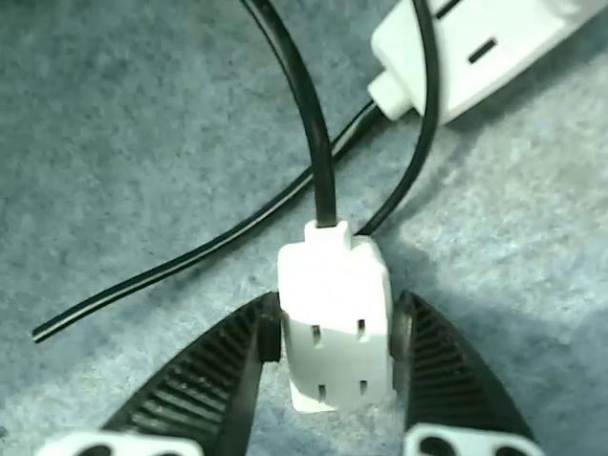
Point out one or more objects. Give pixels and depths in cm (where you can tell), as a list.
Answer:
- white socket block (336,286): 11.1 cm
- black cord (307,104)

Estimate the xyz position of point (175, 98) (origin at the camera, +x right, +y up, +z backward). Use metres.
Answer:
(-0.040, 0.041, -0.138)

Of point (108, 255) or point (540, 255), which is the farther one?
point (108, 255)

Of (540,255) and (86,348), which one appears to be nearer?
(540,255)

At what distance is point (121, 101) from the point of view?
143 mm

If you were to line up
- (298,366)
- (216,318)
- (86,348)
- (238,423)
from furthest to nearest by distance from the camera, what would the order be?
(86,348) > (216,318) > (298,366) > (238,423)

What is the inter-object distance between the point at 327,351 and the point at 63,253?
0.11m

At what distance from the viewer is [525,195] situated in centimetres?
11.9

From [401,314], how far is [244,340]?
4.3cm

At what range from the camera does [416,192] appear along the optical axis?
12.6cm

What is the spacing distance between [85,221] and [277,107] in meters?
0.09

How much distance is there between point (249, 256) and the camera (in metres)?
0.15

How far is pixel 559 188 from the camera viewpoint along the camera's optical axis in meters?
0.12

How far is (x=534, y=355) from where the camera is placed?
130 mm

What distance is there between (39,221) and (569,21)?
177 mm

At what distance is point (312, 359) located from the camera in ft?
0.38

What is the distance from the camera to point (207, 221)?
0.482 ft

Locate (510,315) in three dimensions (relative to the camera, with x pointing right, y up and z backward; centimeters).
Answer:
(6.2, -2.7, -12.9)
